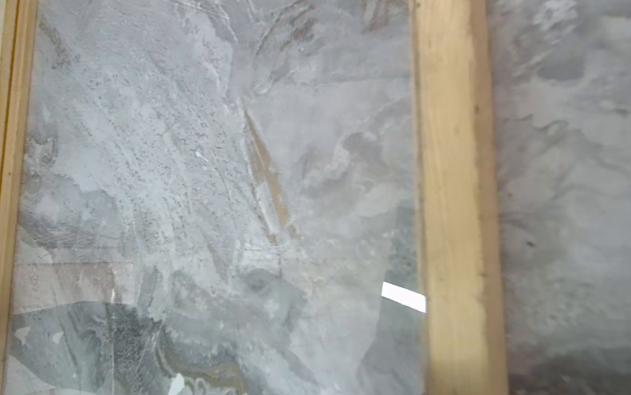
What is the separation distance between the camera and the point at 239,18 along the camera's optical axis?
174 mm

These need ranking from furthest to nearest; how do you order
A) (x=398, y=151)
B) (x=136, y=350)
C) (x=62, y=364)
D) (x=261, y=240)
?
(x=62, y=364)
(x=136, y=350)
(x=261, y=240)
(x=398, y=151)

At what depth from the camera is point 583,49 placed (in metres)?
0.106

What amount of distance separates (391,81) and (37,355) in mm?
261

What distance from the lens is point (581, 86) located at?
0.105m

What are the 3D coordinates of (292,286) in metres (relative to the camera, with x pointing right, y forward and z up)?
(-0.009, 0.147, -0.029)

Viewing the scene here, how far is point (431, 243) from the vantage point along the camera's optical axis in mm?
106

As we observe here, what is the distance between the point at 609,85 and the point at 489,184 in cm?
3.4

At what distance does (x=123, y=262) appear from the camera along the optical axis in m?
0.205

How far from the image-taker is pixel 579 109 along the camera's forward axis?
0.105 metres

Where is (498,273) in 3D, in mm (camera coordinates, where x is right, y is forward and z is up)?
(44, 107, -17)

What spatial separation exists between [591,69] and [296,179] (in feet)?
0.292

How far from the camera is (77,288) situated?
228 millimetres

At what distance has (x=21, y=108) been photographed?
290 millimetres

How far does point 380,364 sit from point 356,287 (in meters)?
0.022

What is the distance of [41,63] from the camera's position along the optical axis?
0.286m

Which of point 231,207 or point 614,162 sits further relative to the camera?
point 231,207

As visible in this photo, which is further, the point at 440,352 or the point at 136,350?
the point at 136,350

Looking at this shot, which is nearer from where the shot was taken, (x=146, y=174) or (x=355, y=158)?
(x=355, y=158)

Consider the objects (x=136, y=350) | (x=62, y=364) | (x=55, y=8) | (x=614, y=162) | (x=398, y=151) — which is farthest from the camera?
(x=55, y=8)

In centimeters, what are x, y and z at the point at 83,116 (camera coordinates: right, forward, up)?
(-14.3, 24.3, 4.7)

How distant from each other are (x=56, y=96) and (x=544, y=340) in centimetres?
29.8

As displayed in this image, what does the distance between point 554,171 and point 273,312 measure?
0.318 feet
